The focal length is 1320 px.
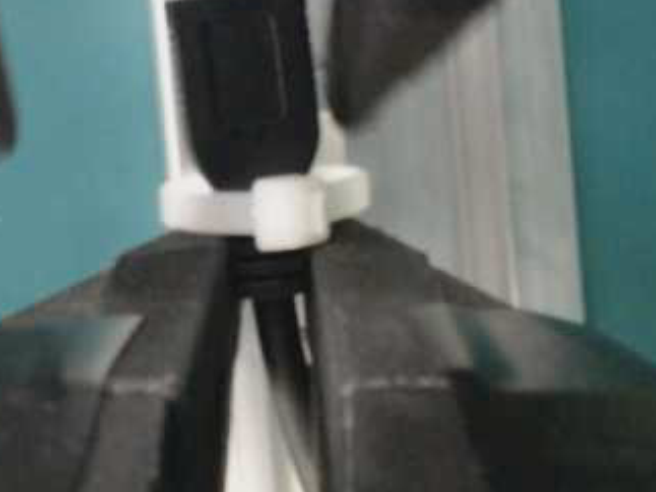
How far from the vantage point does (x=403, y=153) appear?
0.199 meters

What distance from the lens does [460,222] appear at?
20.0cm

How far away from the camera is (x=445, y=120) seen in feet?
0.655

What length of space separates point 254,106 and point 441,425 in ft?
0.226

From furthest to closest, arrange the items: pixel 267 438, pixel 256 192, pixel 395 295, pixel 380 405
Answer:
1. pixel 267 438
2. pixel 256 192
3. pixel 395 295
4. pixel 380 405

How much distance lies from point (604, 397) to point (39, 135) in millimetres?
145

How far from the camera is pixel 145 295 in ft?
0.369

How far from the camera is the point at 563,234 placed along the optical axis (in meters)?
0.201

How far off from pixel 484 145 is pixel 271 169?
0.203ft

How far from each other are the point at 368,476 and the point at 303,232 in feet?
0.220

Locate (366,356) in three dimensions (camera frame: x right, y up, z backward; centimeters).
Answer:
(0.3, -0.8, -9.5)

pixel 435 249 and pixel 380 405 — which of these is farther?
pixel 435 249

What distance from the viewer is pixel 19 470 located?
74mm

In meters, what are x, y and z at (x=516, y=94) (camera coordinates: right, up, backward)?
(0.029, 0.023, -0.200)

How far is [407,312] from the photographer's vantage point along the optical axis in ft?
0.349

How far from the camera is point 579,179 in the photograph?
0.226 m

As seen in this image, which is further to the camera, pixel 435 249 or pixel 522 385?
pixel 435 249

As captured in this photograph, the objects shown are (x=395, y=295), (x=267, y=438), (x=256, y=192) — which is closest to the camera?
(x=395, y=295)

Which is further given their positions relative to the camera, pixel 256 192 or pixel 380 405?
pixel 256 192

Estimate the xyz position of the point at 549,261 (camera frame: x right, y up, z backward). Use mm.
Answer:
(33, -2, -201)

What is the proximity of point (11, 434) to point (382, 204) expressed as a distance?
12.6 centimetres

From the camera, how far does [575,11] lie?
0.731 feet

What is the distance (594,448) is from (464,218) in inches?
4.78
